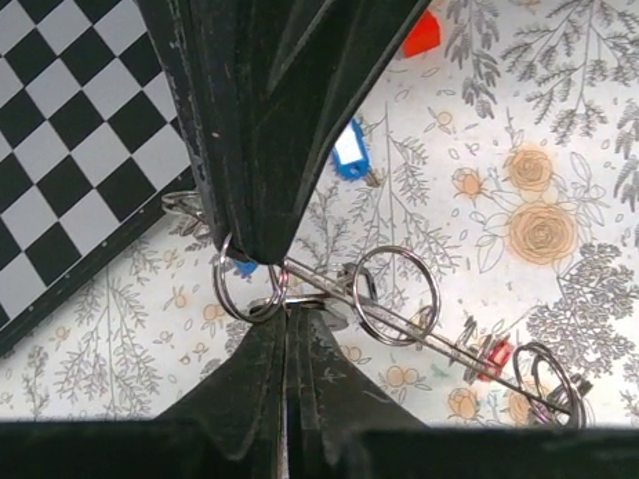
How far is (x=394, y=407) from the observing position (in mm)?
83

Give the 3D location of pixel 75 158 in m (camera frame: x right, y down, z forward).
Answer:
(-0.179, -0.060, 0.429)

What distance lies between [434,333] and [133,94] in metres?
0.271

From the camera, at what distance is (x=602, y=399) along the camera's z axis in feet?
1.154

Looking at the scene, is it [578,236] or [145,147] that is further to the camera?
[145,147]

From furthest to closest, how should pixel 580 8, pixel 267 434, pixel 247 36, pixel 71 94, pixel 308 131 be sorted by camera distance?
pixel 71 94 → pixel 580 8 → pixel 308 131 → pixel 247 36 → pixel 267 434

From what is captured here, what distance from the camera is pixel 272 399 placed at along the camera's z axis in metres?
0.085

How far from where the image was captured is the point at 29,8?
0.463 metres

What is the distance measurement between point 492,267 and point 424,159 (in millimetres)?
84

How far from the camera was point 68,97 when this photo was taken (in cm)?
44.0

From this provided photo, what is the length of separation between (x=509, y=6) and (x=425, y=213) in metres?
0.154

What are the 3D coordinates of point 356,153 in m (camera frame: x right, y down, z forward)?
(0.025, -0.058, 0.403)

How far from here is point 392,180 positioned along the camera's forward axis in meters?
0.401

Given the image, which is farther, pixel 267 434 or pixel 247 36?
pixel 247 36

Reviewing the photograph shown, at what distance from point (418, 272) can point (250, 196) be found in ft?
0.933

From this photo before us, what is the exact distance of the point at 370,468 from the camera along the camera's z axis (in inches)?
1.25

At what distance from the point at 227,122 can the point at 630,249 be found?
0.329 m

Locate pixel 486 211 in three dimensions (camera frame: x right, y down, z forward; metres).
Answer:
(0.107, -0.018, 0.385)

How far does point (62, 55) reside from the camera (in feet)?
1.469

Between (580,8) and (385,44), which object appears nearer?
(385,44)

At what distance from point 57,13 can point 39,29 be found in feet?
0.063

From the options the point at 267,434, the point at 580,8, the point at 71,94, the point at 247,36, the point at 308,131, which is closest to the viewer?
the point at 267,434

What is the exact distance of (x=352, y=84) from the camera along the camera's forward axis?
5.09 inches
